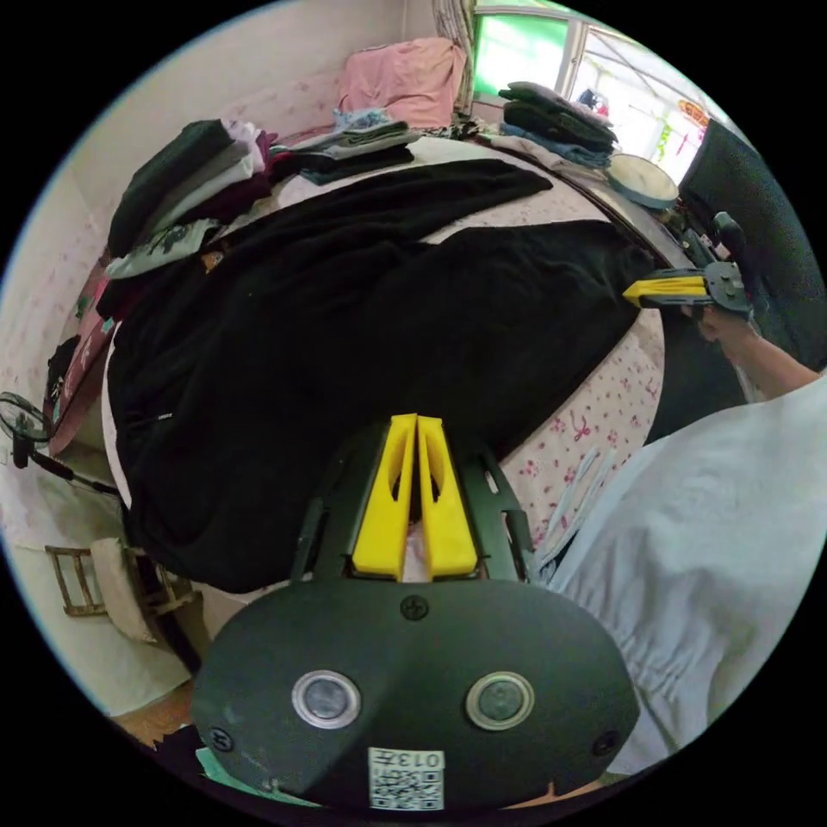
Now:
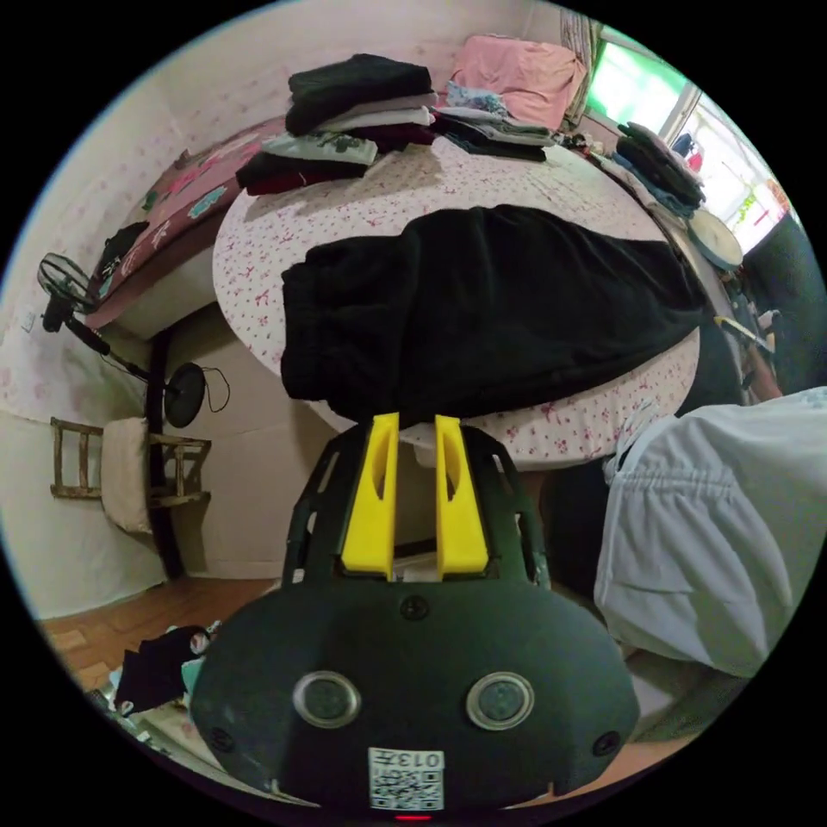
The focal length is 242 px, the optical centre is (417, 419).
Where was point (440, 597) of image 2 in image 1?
on the gripper
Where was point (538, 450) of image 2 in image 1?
hidden
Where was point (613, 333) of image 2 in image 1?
[506, 363]
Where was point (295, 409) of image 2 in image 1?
hidden
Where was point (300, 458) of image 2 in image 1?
hidden
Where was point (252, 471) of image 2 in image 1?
hidden
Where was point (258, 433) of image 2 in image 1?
hidden
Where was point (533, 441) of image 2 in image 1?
hidden
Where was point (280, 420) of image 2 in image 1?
hidden
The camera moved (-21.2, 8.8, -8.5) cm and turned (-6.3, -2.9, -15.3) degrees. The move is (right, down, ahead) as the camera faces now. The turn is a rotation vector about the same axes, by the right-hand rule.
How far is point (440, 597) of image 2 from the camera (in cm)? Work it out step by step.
In image 1: it moves with the camera, so can't triangulate
Depth ≈ 4.8 cm
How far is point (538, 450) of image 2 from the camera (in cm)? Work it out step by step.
In image 1: hidden, so can't triangulate
Depth ≈ 28.6 cm
